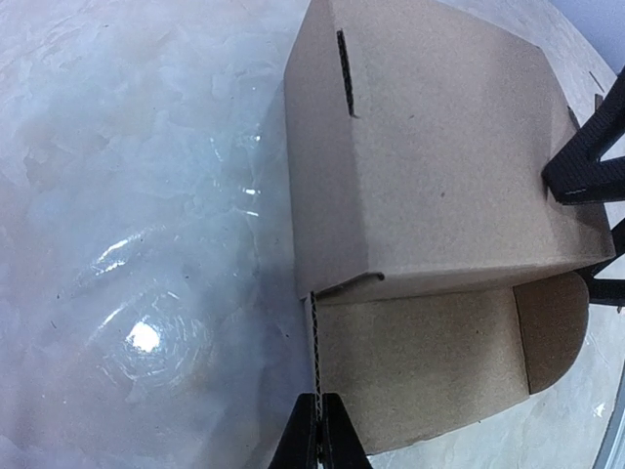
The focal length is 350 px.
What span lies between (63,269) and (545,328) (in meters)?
0.199

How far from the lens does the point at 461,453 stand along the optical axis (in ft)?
0.402

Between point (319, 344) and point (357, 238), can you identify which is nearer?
point (357, 238)

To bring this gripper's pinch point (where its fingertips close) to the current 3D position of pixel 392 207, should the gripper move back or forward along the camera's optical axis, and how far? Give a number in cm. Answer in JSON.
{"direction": "back", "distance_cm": 2.2}

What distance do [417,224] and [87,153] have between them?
123 millimetres

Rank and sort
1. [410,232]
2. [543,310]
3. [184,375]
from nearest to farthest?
[410,232] < [184,375] < [543,310]

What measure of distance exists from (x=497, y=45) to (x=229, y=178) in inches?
4.66

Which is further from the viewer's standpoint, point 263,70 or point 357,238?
point 263,70

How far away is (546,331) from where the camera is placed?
127 mm

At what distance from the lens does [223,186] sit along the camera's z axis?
4.97 inches

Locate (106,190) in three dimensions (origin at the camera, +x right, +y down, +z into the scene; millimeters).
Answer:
(-78, -17, 113)

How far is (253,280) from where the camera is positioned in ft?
0.394

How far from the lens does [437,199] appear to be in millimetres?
76

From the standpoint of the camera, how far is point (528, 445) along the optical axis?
133 millimetres

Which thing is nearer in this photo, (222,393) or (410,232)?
(410,232)

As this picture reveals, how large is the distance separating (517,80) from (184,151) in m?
0.130

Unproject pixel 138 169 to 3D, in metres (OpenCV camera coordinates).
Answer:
(-0.067, -0.025, 0.119)

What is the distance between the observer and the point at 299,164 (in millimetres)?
118

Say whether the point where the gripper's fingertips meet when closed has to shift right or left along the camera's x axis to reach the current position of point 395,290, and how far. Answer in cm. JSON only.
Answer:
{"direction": "right", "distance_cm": 2.1}

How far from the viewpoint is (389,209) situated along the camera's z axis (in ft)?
0.237

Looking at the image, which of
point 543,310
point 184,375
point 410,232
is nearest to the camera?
point 410,232

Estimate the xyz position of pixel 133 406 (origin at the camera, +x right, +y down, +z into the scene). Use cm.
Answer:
(-6.1, 5.8, 9.6)

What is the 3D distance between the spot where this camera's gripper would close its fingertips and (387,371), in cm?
3.6

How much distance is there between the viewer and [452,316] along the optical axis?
0.133m

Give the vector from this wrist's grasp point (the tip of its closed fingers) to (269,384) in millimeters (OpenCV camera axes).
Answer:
(-17, 1, 18)

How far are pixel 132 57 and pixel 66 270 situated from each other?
0.099 meters

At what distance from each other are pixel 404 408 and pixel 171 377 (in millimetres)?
86
